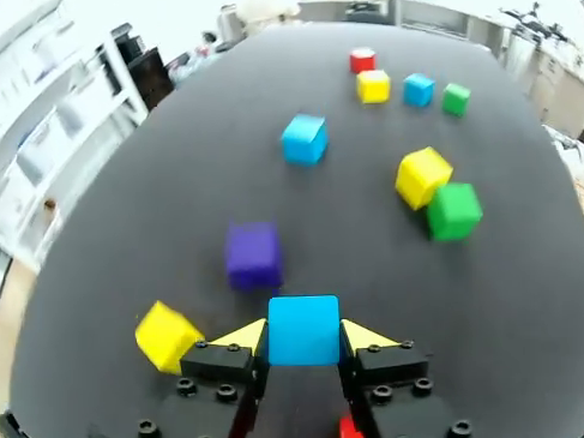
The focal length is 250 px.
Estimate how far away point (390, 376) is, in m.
0.066
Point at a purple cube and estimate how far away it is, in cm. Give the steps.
Location: (252, 249)
Endpoints: (250, 223), (255, 287)
Size in the image = √((255 − 250)² + (287 − 223)²) = 64 px
Physical size ≈ 4.2 cm
Depth = focal length × physical size / size in the image = 250 × 4.2 / 64 = 16.4 cm
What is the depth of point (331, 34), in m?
0.489
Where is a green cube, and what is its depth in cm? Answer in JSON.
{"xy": [455, 213], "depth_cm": 15.1}
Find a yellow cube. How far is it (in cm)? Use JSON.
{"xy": [423, 171], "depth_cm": 17.2}
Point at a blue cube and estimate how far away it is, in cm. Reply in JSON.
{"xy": [303, 323], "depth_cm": 10.5}
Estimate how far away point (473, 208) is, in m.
0.150
